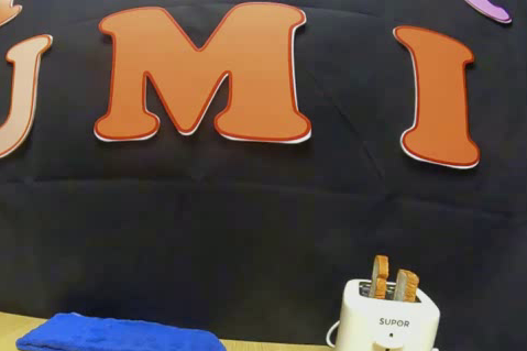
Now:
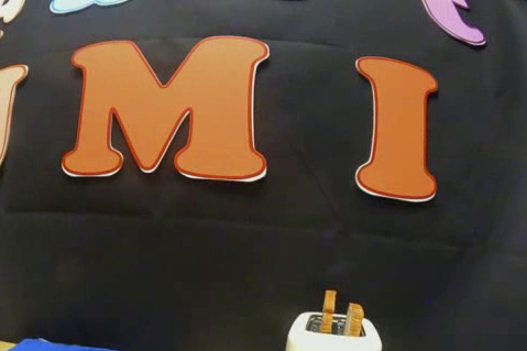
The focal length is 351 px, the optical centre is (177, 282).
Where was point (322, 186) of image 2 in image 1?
[368, 150]
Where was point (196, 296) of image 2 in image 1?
[240, 264]
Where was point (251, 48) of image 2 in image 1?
[287, 14]
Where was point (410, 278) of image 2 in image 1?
[456, 248]
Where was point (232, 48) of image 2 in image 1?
[268, 13]
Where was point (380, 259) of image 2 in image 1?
[426, 226]
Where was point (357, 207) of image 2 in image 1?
[403, 172]
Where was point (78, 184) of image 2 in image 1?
[112, 149]
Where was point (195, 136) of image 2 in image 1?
[235, 99]
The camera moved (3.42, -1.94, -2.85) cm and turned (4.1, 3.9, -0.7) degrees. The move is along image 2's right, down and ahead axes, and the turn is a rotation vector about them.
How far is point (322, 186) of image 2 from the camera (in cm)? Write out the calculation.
Same point in image 1: (368, 150)
Lens distortion: too large to triangulate
Depth ≈ 53.4 cm
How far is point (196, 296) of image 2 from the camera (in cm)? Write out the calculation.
Same point in image 1: (240, 264)
Lens distortion: small
Corrected for the turn = (240, 264) rotated by (-4.1, -3.9, 0.7) degrees = (216, 290)
Shift in x = 216 - 196 = 20 px
Pixels from centre = 216 - 177 = 39 px
Depth = (focal length × move right - pixels from centre × move ahead) / shift = (351 × 3.42 - 39 × (-2.85)) / 20 = (1200.42 - (-111.15)) / 20 = 1311.57 / 20 = 65.6 cm
